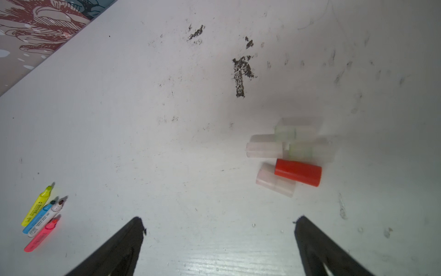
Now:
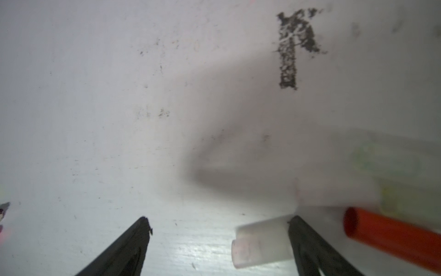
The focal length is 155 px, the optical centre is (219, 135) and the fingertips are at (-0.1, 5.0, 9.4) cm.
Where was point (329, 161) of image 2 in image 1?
[263, 133]
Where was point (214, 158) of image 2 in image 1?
[205, 140]
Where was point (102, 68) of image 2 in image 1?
[135, 96]
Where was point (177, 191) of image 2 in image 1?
[185, 164]
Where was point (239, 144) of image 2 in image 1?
[218, 130]
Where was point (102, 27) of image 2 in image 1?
[135, 71]
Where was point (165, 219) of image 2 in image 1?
[178, 183]
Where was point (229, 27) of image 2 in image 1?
[209, 67]
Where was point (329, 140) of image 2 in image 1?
[262, 122]
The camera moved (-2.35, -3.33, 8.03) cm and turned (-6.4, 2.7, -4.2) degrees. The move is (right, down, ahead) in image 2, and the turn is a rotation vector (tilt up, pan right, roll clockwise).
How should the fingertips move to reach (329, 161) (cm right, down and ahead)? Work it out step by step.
Same point in image 1: (263, 133)
Lens distortion: small
Without the rotation = (263, 133) rotated by (6.4, -2.7, 4.2) degrees = (256, 119)
Shift in x = 256 − 329 = -73 px
Pixels from centre = 256 − 219 = 37 px
Depth = (focal length × move right − pixels from centre × move ahead) ÷ shift = (155 × (-2.35) − 37 × 8.03) ÷ (-73) = (-364.25 − 297.11) ÷ (-73) = -661.36 ÷ (-73) = 9.1 cm
Right of the camera = (x − centre x) × depth ÷ focal length = (329 − 219) × 9.1 ÷ 155 = 6.5 cm
Down from the camera = (y − centre y) × depth ÷ focal length = (161 − 135) × 9.1 ÷ 155 = 1.5 cm
From the fingertips = (right, down, depth) − fingertips = (6.5, 1.5, 9.1) − (-0.1, 5.0, 9.4) = (6.6, -3.5, -0.3) cm
Would the fingertips close on that exact spot? no
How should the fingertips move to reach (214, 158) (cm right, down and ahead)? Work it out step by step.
Same point in image 1: (205, 140)
Lens distortion: small
Without the rotation = (205, 140) rotated by (6.4, -2.7, 4.2) degrees = (198, 121)
Shift in y = 121 − 158 = -37 px
Pixels from centre = 121 − 135 = -14 px
Depth = (focal length × move down − pixels from centre × move ahead) ÷ shift = (155 × (-3.33) − (-14) × 8.03) ÷ (-37) = (-516.15 − (-112.42)) ÷ (-37) = -403.73 ÷ (-37) = 10.9 cm
Right of the camera = (x − centre x) × depth ÷ focal length = (214 − 219) × 10.9 ÷ 155 = -0.4 cm
Down from the camera = (y − centre y) × depth ÷ focal length = (158 − 135) × 10.9 ÷ 155 = 1.6 cm
From the fingertips = (right, down, depth) − fingertips = (-0.4, 1.6, 10.9) − (-0.1, 5.0, 9.4) = (-0.3, -3.4, 1.5) cm
Would the fingertips close on that exact spot? no
